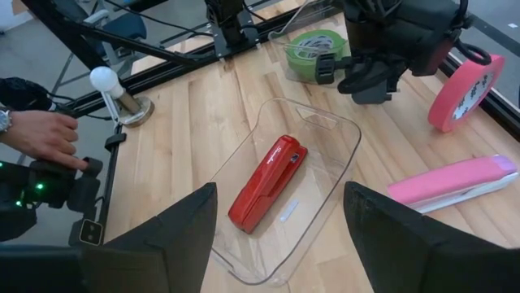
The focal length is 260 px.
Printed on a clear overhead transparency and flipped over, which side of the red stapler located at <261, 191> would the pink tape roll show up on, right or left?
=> left
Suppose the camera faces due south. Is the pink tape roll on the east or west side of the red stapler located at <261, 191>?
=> west
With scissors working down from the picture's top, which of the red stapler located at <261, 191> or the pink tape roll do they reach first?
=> the pink tape roll
